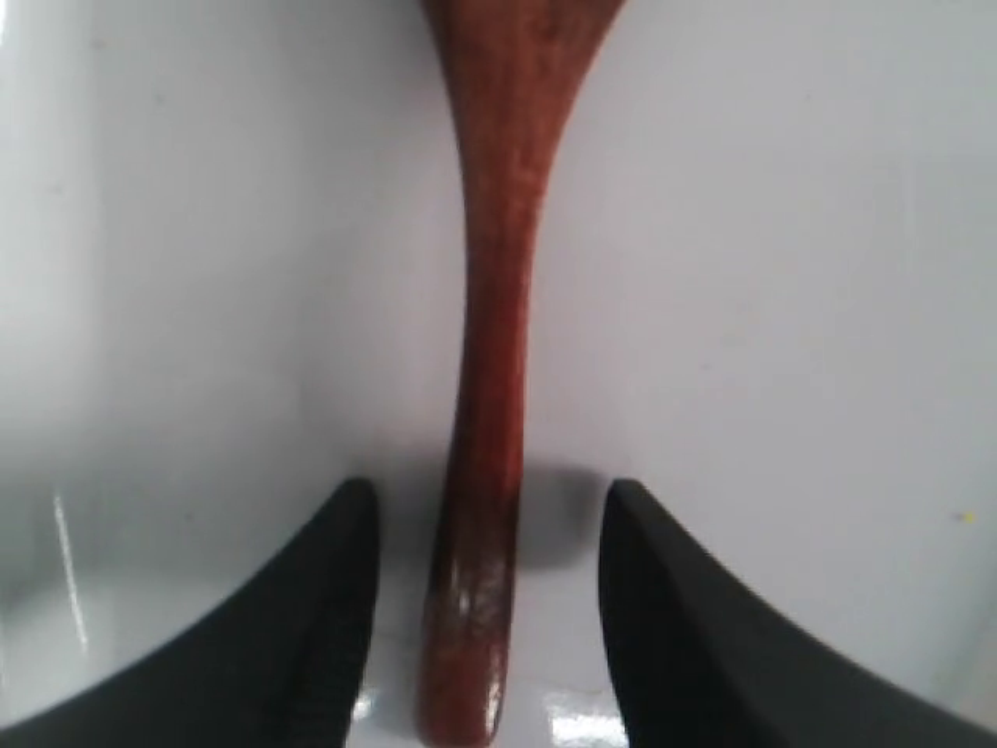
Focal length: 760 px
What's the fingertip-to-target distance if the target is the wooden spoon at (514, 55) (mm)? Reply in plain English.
Straight-line range from the fingertips to the wooden spoon at (514, 55): 72 mm.
